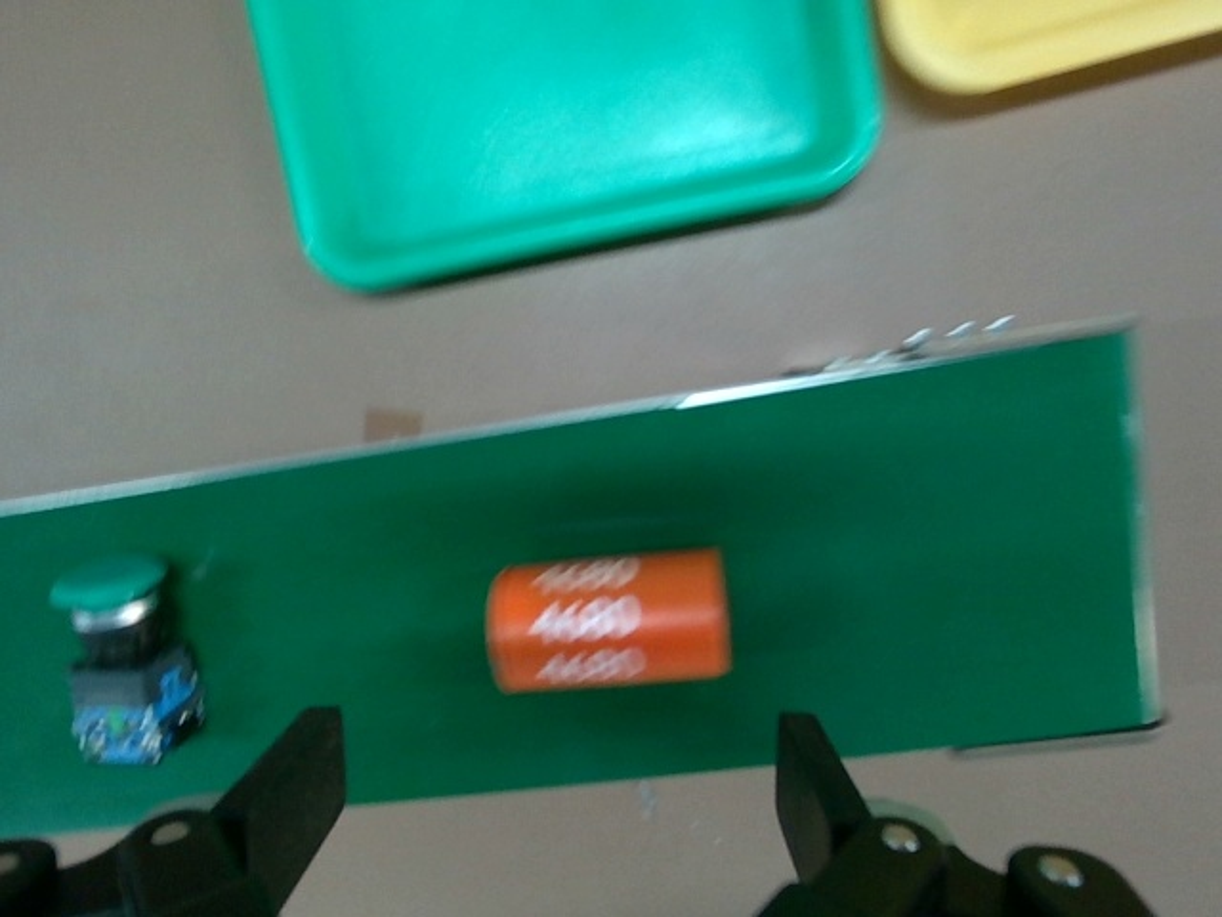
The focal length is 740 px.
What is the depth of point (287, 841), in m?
0.124
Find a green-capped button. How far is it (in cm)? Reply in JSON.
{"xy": [117, 581], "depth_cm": 30.2}
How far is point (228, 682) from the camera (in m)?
0.310
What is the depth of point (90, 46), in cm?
34.7
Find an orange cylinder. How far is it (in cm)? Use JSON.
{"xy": [634, 619], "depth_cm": 25.3}
